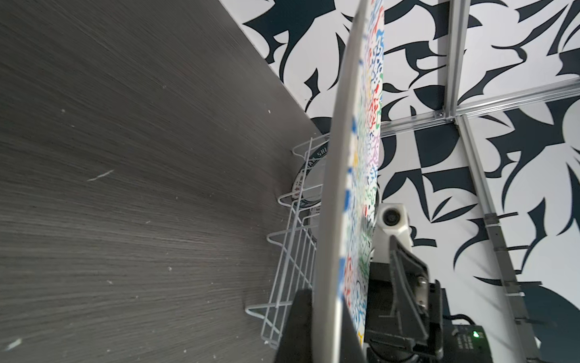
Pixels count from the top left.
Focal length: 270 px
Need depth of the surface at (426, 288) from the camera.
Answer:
Roughly 25.2 cm.
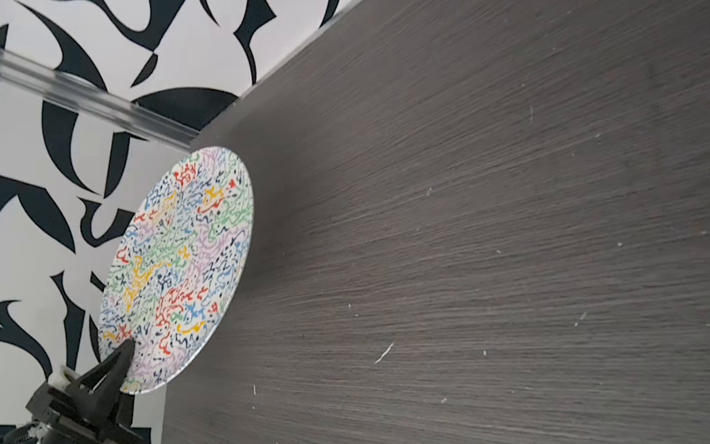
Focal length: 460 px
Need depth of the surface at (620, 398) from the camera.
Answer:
Roughly 25.6 cm.
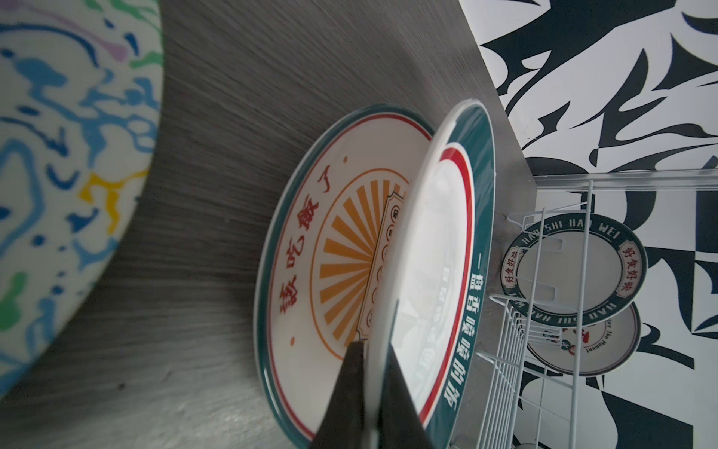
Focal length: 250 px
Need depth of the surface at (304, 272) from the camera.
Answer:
Roughly 12.7 cm.
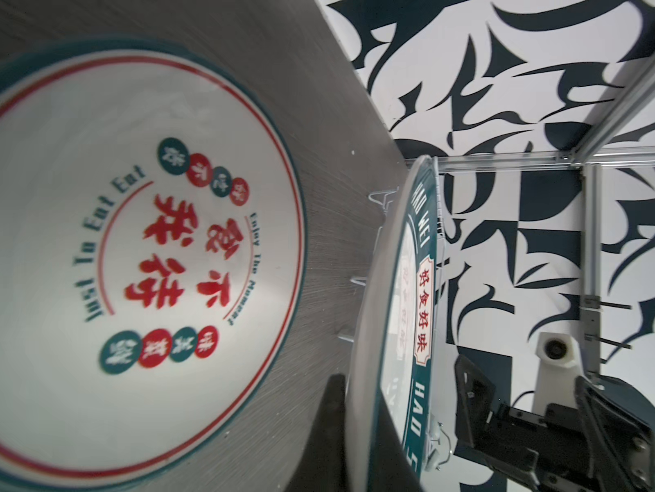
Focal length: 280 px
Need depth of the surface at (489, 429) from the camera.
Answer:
Roughly 27.7 cm.
